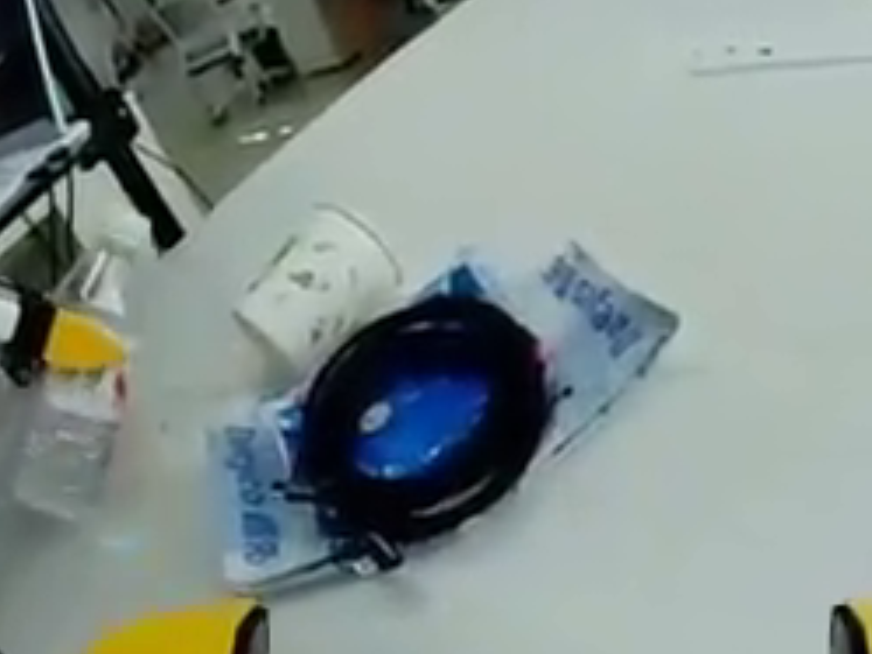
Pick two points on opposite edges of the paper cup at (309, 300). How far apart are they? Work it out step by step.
Physical size ≈ 8.5 cm
Endpoints: (263, 347), (374, 236)
Size in pixels = √((374 - 263)² + (347 - 236)²) = 157 px
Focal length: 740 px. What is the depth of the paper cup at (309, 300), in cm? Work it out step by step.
Depth = focal length · physical size / size in pixels = 740 · 8.5 / 157 = 40.1 cm
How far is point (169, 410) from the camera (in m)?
0.423
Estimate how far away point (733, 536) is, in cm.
23.5
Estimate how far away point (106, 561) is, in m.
0.326
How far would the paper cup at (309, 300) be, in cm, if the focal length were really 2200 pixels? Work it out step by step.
Depth = focal length · physical size / size in pixels = 2200 · 8.5 / 157 = 119.1 cm
